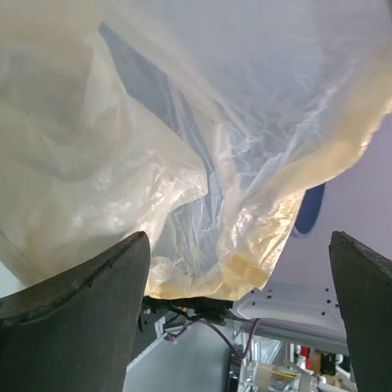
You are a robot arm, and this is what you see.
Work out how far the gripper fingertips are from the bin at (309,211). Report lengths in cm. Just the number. 38.4
